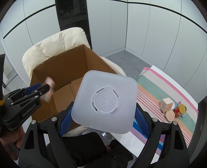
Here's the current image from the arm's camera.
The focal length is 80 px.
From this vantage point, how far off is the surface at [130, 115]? approx. 9.0 centimetres
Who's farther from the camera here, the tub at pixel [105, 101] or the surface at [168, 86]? the surface at [168, 86]
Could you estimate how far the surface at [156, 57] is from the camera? approx. 104.8 centimetres
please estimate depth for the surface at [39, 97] approx. 10.2 centimetres
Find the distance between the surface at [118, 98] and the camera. approx. 9.9 centimetres
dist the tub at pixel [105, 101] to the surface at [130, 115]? approx. 3.7 centimetres
